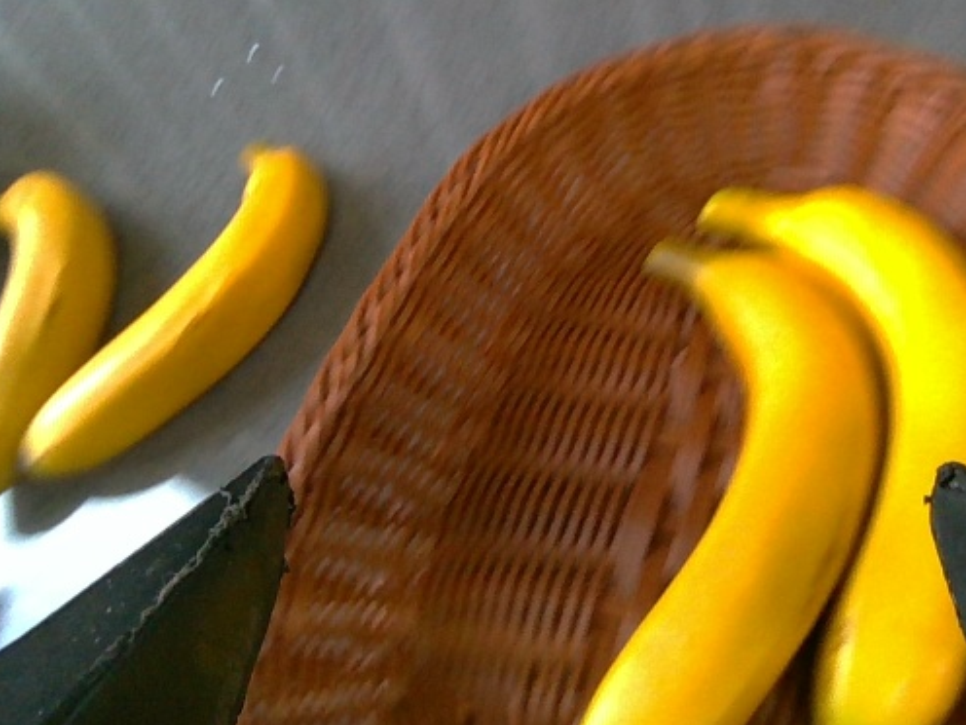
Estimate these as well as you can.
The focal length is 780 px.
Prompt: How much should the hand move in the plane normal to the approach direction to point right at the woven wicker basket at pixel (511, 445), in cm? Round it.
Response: In the gripper's frame, pointing the fingers straight at the woven wicker basket at pixel (511, 445) calls for a shift of 2 cm to the left and 11 cm down.

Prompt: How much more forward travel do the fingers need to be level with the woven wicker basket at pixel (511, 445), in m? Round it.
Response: Projected onto the approach axis, the distance from the fingertips to the woven wicker basket at pixel (511, 445) comes to 0.14 m.

